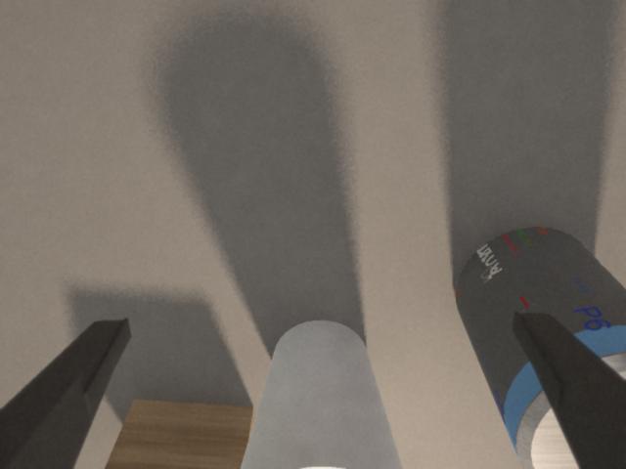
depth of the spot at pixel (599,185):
27.4cm.
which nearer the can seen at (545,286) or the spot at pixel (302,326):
The can seen at (545,286).
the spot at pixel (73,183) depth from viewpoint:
27.6cm.
